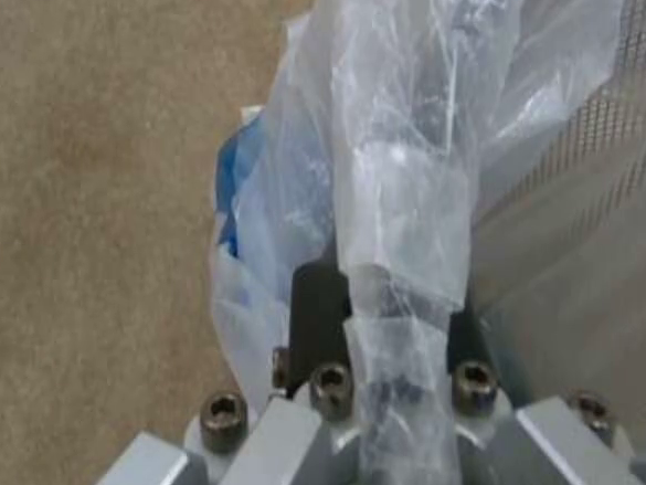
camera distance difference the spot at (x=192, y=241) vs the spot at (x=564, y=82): 0.271m.
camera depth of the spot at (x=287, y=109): 0.165m.
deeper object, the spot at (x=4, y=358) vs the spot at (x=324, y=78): The spot at (x=4, y=358).
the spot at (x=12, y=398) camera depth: 0.351m.
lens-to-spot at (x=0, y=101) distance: 0.400m.
